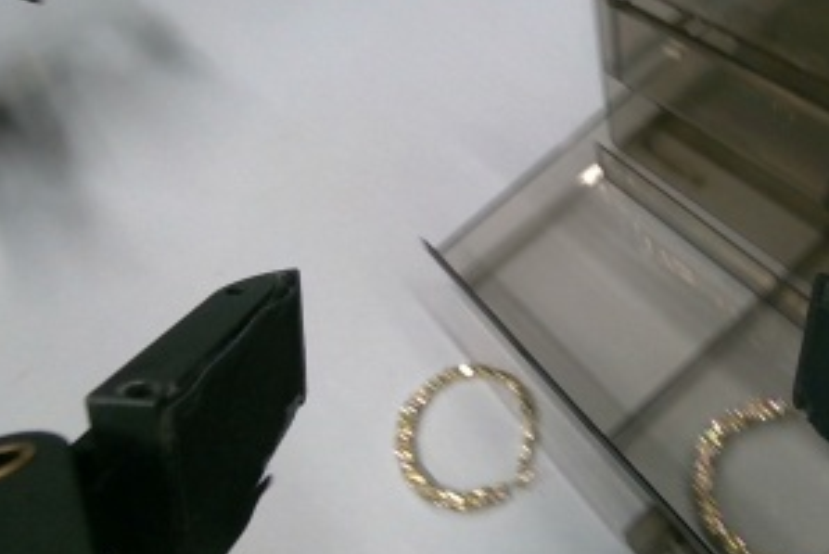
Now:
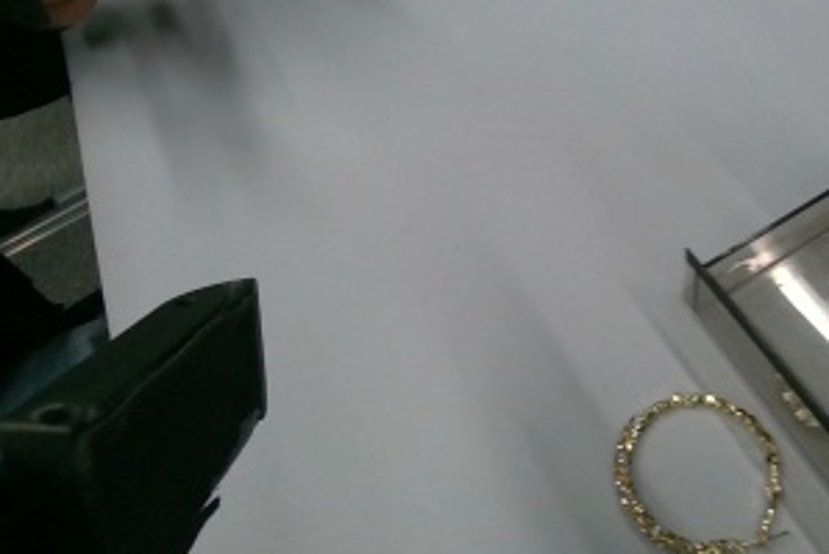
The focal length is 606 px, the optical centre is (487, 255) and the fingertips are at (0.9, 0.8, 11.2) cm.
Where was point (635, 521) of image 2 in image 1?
[418, 488]
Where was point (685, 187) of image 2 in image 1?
[452, 188]
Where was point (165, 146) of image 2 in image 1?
[2, 233]
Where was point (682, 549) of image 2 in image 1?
[458, 502]
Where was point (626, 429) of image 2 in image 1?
[409, 409]
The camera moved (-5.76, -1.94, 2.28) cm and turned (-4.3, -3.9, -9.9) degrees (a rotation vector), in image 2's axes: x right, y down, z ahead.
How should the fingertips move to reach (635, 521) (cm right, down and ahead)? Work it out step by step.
Match in image 1: (418, 488)
Lens distortion: small
Without the rotation = (418, 488) rotated by (4.3, 3.9, 9.9) degrees = (427, 425)
Shift in x = 427 − 635 = -208 px
Pixels from centre = 427 − 487 = -60 px
Depth = (focal length × move right − pixels from centre × move ahead) ÷ shift = (606 × (-5.76) − (-60) × 2.28) ÷ (-208) = (-3490.56 − (-136.8)) ÷ (-208) = -3353.76 ÷ (-208) = 16.1 cm
Right of the camera = (x − centre x) × depth ÷ focal length = (635 − 487) × 16.1 ÷ 606 = 3.9 cm
Down from the camera = (y − centre y) × depth ÷ focal length = (521 − 255) × 16.1 ÷ 606 = 7.1 cm
Offset = (right, down, depth) − fingertips = (3.9, 7.1, 16.1) − (0.9, 0.8, 11.2) = (3.0, 6.3, 4.9) cm
Between the fingers? no
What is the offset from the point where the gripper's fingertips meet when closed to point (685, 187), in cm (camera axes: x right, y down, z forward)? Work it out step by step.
Match in image 1: (452, 188)
Lens distortion: small
Without the rotation = (452, 188) rotated by (4.3, 3.9, 9.9) degrees = (509, 140)
Shift in x = 509 − 685 = -176 px
Pixels from centre = 509 − 487 = 22 px
Depth = (focal length × move right − pixels from centre × move ahead) ÷ shift = (606 × (-5.76) − 22 × 2.28) ÷ (-176) = (-3490.56 − 50.16) ÷ (-176) = -3540.72 ÷ (-176) = 20.1 cm
Right of the camera = (x − centre x) × depth ÷ focal length = (685 − 487) × 20.1 ÷ 606 = 6.6 cm
Down from the camera = (y − centre y) × depth ÷ focal length = (187 − 255) × 20.1 ÷ 606 = -2.3 cm
Offset = (right, down, depth) − fingertips = (6.6, -2.3, 20.1) − (0.9, 0.8, 11.2) = (5.7, -3.1, 8.9) cm
Between the fingers? no
